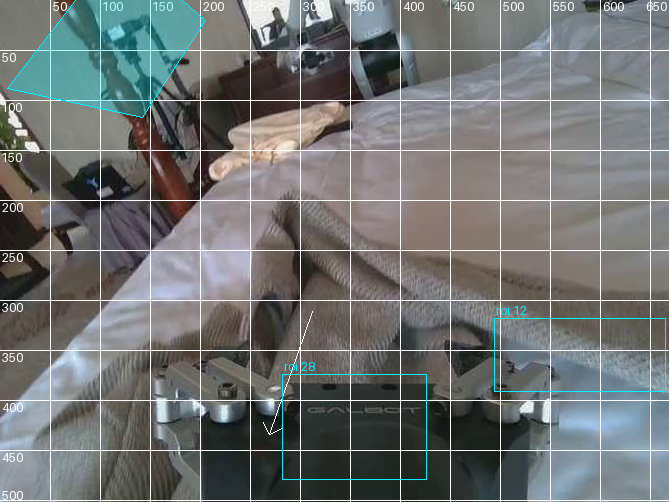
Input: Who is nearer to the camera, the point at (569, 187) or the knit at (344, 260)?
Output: The knit at (344, 260)
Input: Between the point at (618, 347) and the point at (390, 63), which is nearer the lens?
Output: The point at (618, 347)
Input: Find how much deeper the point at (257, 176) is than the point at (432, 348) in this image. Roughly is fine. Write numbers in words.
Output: Eighty-five centimetres
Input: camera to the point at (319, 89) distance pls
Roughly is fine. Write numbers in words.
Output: Three hundred one centimetres
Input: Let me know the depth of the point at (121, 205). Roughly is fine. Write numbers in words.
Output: Two hundred sixty-four centimetres
